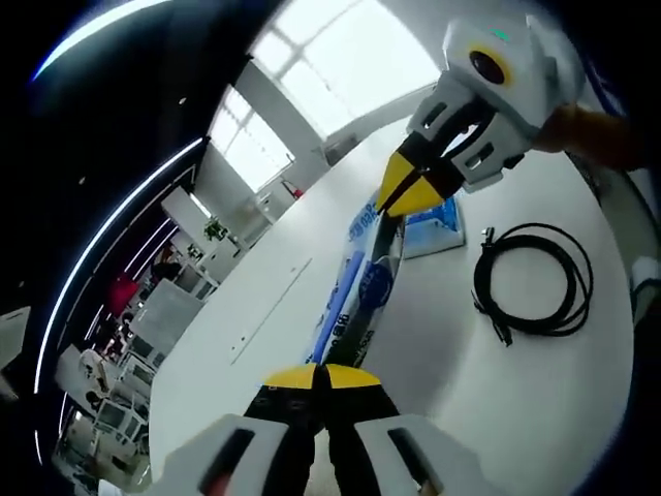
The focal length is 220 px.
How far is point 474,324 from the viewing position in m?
0.170

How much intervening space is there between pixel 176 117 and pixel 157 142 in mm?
543

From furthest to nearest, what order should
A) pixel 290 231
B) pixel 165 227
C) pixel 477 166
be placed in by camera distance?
pixel 165 227 → pixel 290 231 → pixel 477 166

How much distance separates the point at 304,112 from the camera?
234.3cm

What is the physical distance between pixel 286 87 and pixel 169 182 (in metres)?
3.919

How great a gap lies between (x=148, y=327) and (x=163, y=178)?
4637 mm

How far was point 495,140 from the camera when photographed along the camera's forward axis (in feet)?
0.313

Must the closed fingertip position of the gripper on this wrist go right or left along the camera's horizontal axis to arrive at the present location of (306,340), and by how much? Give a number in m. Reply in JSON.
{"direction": "left", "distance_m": 0.027}

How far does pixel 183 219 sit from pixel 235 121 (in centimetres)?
304.2

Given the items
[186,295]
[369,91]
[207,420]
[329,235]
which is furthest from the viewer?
[369,91]

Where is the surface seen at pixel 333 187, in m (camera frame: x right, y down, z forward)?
(0.028, -0.314, 0.876)

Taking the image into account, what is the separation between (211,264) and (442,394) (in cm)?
319.1

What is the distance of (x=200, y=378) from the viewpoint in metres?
0.418

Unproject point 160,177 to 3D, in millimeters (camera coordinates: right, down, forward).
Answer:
(-3781, -1956, 3647)

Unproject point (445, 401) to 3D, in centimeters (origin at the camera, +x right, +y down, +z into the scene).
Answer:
(10.1, 11.7, 13.7)

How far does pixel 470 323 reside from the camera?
0.173m

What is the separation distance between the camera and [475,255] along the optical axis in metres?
0.222

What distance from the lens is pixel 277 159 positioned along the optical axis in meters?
3.385

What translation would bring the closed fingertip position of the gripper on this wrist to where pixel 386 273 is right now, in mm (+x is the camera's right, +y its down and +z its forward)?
(41, -44, 12)

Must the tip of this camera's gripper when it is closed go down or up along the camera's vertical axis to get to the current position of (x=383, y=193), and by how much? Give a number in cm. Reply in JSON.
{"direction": "up", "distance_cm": 10.2}

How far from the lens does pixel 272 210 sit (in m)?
3.259

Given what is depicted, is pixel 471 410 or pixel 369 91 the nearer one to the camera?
pixel 471 410

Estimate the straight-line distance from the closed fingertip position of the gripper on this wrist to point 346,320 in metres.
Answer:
0.022

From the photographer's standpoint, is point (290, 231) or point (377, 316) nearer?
point (377, 316)

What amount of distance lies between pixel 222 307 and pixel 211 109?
13.775ft

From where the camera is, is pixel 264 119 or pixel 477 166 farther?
pixel 264 119

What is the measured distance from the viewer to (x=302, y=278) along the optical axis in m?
0.462
